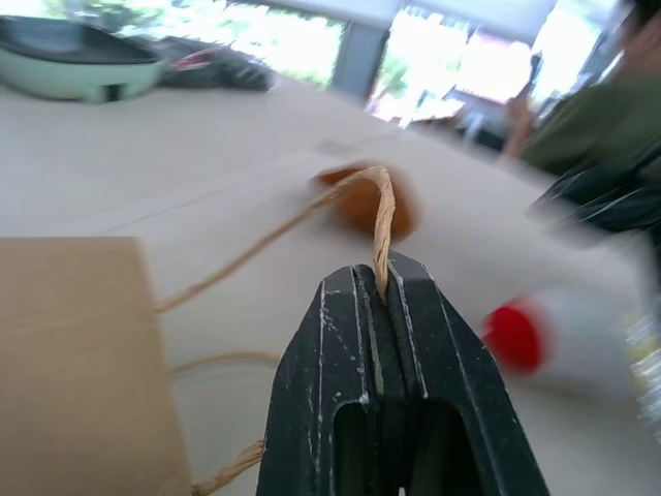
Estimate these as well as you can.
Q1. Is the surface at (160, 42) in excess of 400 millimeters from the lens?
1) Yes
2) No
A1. 1) Yes

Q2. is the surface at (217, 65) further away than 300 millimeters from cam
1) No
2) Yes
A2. 2) Yes

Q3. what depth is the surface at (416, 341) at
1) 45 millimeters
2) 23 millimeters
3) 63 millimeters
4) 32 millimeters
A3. 3) 63 millimeters

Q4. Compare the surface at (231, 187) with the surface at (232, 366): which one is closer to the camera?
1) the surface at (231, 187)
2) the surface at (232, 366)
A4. 2) the surface at (232, 366)

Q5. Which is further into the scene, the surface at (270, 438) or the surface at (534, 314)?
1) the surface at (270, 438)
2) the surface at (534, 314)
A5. 2) the surface at (534, 314)

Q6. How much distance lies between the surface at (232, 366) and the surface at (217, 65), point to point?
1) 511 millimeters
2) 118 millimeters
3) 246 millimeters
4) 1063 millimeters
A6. 1) 511 millimeters

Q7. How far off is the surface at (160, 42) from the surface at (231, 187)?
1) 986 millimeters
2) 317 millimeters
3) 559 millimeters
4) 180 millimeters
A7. 2) 317 millimeters

